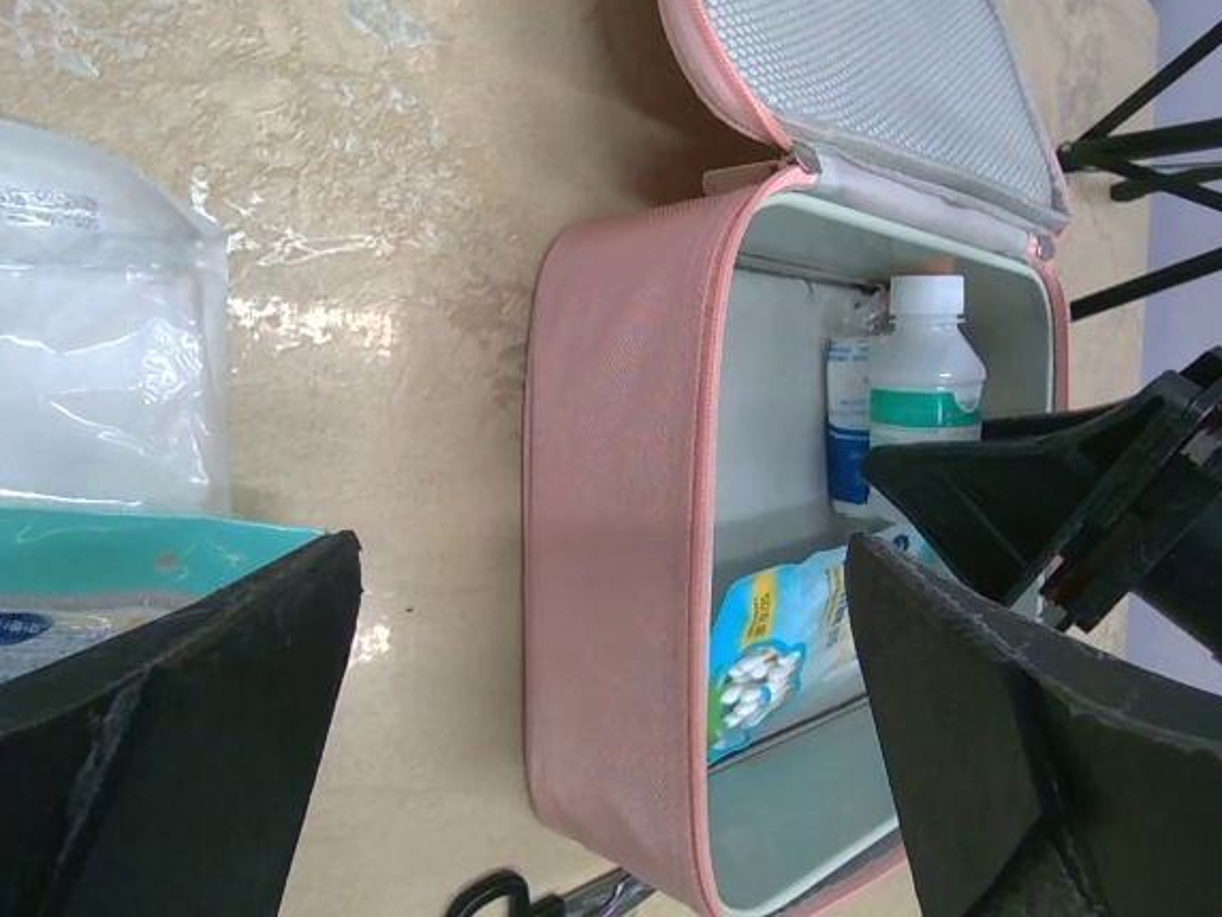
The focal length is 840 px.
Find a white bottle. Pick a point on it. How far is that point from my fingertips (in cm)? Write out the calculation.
Where the fingertips would meet: at (600, 549), depth ≈ 14.8 cm
White bottle: at (928, 372), depth ≈ 33.3 cm
Forward = object depth - fingertip depth = 33.3 - 14.8 = 18.5 cm
Right of the fingertips ≈ 12.1 cm
Down from the fingertips ≈ -4.0 cm
Straight-line distance = sqrt(forward^2 + right^2 + down^2) = sqrt(18.5^2 + 12.1^2 + (-4.0)^2) = 22.5 cm
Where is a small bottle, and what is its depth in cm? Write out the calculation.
Position in the image: (857, 323)
Opposite edges: (840, 511), (858, 298)
Span in the image = sqrt((858 - 840)^2 + (511 - 298)^2) = 214 px
True span ≈ 9.6 cm
Depth = focal length * true span / span in the image = 840 * 9.6 / 214 = 37.7 cm
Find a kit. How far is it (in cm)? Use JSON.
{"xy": [834, 24], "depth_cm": 28.5}
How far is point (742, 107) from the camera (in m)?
0.23
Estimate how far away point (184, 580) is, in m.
0.19
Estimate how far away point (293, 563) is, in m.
0.12
